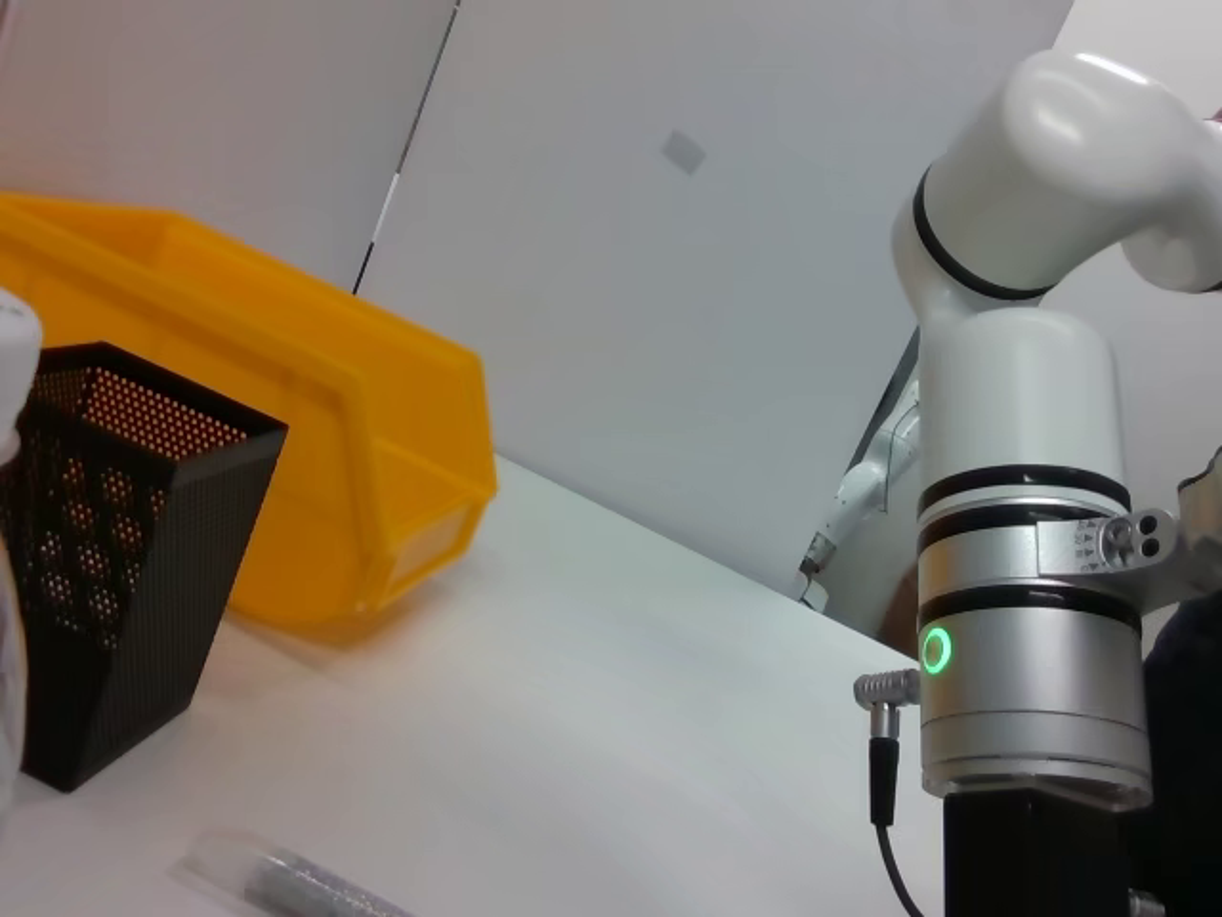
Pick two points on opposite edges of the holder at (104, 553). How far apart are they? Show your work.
True size: about 13.1 cm
Edge pixels: (29, 774), (172, 372)
Size in the image = sqrt((172 - 29)^2 + (774 - 372)^2) = 427 px
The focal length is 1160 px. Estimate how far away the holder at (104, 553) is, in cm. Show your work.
Distance from the camera = focal length * true size / size in the image = 1160 * 13.1 / 427 = 35.6 cm
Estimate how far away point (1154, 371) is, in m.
2.739
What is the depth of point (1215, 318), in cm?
267.8
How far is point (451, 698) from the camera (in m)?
0.494
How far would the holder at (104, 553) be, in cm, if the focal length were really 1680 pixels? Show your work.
Distance from the camera = focal length * true size / size in the image = 1680 * 13.1 / 427 = 51.5 cm
